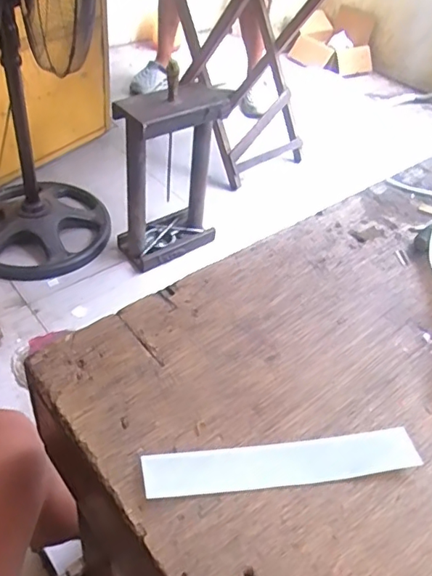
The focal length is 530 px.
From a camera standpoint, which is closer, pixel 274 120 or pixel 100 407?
pixel 100 407

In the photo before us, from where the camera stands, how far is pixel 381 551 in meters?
0.36

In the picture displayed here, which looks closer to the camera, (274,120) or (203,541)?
(203,541)

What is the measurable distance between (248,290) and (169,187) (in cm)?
105.0

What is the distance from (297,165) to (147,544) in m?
1.70

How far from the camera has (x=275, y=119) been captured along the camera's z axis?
180.2cm

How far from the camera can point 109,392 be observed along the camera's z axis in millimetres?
418

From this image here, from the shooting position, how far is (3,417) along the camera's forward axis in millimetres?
557

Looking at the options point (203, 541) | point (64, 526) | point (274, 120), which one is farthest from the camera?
point (274, 120)

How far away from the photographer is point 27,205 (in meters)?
1.49

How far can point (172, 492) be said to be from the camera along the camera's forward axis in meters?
0.37

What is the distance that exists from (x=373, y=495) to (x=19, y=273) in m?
1.28

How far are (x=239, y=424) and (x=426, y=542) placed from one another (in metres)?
0.14

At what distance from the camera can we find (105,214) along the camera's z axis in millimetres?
1582

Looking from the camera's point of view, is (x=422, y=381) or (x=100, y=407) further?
(x=422, y=381)

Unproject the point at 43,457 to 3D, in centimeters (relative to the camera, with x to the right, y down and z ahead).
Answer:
(-17.0, 16.6, 52.9)

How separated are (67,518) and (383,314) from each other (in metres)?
0.47

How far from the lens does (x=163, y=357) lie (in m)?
0.45

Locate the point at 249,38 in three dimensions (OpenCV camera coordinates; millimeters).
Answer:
(126, -938, 1955)

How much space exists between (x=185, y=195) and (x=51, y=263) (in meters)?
0.46

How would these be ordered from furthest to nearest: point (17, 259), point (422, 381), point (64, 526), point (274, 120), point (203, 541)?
point (274, 120) → point (17, 259) → point (64, 526) → point (422, 381) → point (203, 541)

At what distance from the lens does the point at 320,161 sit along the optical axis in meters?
1.93

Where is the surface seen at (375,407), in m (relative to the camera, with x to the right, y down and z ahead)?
(0.125, 0.094, 0.437)
